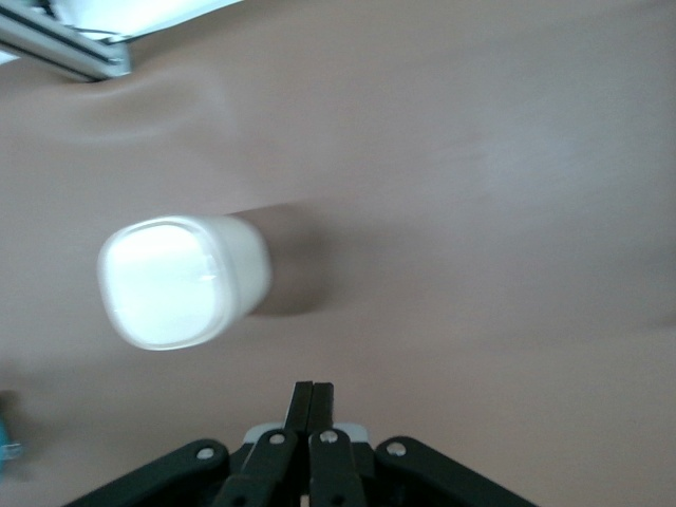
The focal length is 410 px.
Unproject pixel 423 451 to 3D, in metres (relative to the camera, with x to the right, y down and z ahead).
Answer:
(0.020, 0.049, 0.101)

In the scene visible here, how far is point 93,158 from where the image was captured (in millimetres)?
535

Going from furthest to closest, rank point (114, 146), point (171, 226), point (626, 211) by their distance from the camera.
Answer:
point (114, 146), point (626, 211), point (171, 226)

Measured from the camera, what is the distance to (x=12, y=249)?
57.7 cm

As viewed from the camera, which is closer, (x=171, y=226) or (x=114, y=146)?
(x=171, y=226)

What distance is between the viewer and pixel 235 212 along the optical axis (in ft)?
1.679

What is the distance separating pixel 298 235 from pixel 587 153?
33.7cm

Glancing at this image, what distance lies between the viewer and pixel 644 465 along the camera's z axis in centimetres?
46.5

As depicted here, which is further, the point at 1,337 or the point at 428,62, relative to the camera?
the point at 1,337

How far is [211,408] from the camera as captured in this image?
21.80 inches

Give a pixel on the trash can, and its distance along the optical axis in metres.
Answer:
(182, 280), 0.378 metres

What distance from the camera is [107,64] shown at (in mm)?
501

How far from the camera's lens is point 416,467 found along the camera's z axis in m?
0.094

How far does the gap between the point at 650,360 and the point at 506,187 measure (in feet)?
0.825

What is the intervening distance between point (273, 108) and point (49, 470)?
63.8 centimetres

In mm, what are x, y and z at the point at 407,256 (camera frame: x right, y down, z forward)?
(76, 2, 482)

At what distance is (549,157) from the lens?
1.451 ft

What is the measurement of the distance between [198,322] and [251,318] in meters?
0.147
